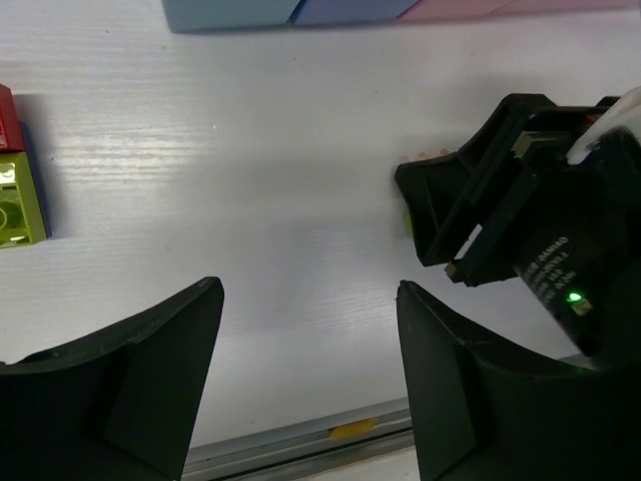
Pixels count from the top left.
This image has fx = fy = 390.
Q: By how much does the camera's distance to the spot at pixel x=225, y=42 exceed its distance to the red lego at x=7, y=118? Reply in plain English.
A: It's 4.6 centimetres farther away.
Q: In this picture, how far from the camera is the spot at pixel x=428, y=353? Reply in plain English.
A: Approximately 10.0 centimetres.
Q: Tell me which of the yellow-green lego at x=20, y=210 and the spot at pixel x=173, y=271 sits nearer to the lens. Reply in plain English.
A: The yellow-green lego at x=20, y=210.
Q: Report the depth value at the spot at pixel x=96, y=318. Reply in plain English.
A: 24.1 centimetres, roughly.
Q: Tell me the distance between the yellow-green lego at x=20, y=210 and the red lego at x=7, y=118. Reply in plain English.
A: I'd say 4.5 centimetres.
